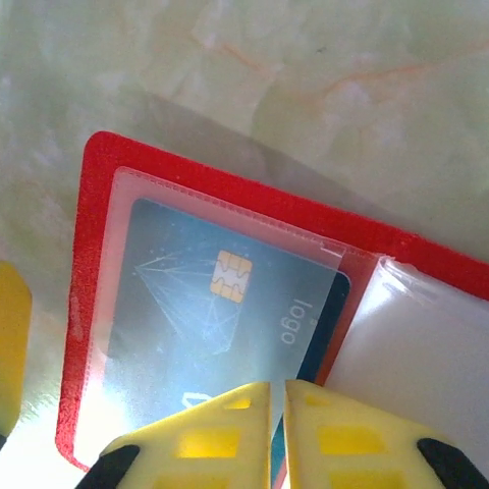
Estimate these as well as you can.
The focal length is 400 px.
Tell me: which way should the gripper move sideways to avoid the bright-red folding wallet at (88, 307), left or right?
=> Right.
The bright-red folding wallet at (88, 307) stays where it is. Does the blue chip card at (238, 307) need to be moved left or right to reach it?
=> Left.
